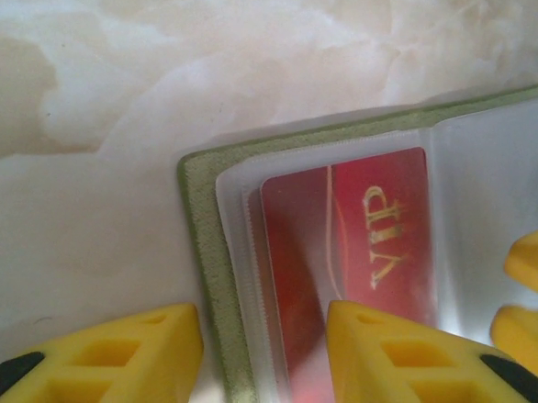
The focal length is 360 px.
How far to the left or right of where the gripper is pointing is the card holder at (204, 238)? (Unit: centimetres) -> Left: 1.4 cm.
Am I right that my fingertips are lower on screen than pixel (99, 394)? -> No.
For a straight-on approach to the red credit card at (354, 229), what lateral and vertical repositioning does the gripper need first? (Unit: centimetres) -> Right: 2.7 cm; up: 1.5 cm.
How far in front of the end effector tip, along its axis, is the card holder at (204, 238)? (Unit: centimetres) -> Approx. 0.6 cm.
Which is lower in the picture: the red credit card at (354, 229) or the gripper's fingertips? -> The gripper's fingertips.
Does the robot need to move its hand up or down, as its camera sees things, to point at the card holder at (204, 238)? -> Up.
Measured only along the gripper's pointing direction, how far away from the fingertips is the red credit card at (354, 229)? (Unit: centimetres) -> Approx. 1.9 cm.
